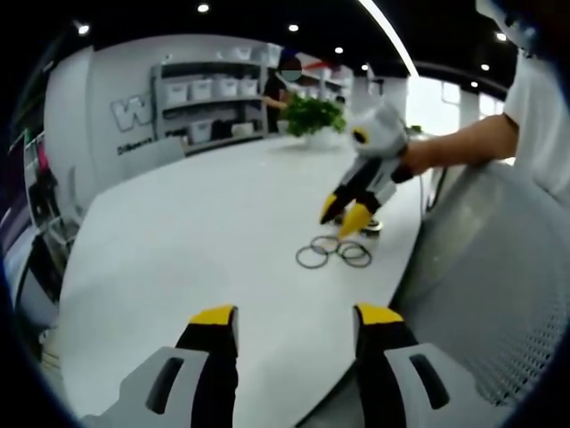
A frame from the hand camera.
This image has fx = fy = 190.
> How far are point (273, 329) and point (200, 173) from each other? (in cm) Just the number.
66
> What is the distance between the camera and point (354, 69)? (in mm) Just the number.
3740
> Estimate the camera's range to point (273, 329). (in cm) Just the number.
17
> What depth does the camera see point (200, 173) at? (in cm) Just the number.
66
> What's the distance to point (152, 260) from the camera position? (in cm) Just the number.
25
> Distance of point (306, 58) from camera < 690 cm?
yep
